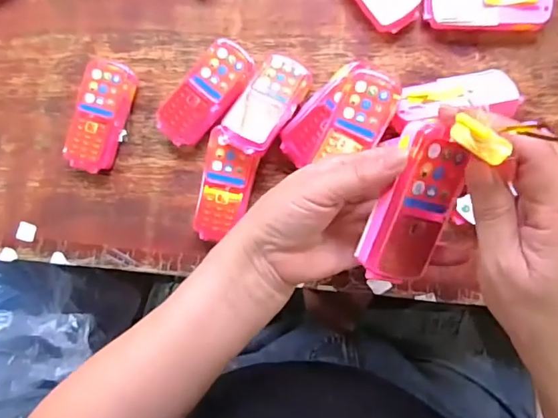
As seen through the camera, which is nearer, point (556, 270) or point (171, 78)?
point (556, 270)

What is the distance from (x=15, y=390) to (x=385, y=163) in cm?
44.0

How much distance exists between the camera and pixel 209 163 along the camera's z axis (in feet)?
1.424

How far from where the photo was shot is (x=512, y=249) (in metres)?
0.264

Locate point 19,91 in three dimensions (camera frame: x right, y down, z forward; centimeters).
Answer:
(-25.7, -11.6, 47.4)

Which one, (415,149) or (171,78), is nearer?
(415,149)

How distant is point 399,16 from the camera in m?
0.439

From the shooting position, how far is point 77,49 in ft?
1.567

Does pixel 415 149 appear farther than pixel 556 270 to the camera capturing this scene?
Yes

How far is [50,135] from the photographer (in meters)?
0.469

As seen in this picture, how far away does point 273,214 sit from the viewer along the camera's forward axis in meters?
0.312

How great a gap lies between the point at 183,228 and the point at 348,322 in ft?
0.858

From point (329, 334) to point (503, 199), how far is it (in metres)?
0.273

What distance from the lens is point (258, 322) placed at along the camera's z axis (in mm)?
330

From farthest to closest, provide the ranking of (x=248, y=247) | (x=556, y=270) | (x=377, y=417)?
(x=377, y=417), (x=248, y=247), (x=556, y=270)

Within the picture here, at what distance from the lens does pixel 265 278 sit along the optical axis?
32.5cm

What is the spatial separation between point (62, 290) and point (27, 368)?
0.285ft

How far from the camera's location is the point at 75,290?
0.573 meters

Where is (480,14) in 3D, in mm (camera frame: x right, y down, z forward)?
(173, -167, 434)

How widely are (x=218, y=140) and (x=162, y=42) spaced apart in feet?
0.411

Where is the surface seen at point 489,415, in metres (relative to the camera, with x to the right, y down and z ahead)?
(0.200, 0.197, 0.482)

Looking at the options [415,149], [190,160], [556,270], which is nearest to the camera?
[556,270]

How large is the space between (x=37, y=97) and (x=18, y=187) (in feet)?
0.297
